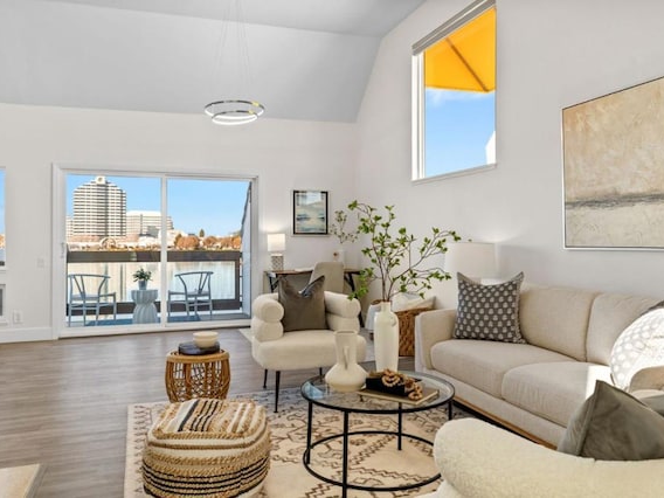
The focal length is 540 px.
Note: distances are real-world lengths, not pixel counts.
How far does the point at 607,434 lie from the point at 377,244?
555 centimetres

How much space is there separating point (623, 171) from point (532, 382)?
1.56m

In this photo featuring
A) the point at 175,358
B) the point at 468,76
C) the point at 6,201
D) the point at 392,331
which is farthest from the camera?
the point at 6,201

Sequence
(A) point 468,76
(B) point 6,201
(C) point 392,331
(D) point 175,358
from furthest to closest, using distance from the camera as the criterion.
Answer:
(B) point 6,201
(A) point 468,76
(D) point 175,358
(C) point 392,331

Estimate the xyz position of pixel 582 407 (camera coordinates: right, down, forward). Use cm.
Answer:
(54, 34, 114)

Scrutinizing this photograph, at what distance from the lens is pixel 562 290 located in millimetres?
3546

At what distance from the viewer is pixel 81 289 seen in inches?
268

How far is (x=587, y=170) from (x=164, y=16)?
4826mm

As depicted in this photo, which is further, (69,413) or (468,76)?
(468,76)

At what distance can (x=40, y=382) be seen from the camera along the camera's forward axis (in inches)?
177

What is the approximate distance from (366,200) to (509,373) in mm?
4665

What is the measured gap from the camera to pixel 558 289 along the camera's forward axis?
3598mm

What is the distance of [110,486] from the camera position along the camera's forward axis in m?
2.58

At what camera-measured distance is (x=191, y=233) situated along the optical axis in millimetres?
7258

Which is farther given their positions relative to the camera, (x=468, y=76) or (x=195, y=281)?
(x=195, y=281)

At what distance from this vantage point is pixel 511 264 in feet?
14.6

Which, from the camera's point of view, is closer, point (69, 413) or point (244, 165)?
point (69, 413)

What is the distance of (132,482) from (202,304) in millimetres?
4814

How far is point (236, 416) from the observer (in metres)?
2.46

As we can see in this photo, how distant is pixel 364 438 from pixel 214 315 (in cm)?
459

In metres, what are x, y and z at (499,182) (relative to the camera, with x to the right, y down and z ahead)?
(1.44, -0.57, 4.61)

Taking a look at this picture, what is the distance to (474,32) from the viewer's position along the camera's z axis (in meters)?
5.15

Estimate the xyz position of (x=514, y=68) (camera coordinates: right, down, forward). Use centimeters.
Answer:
(151, -149, 441)
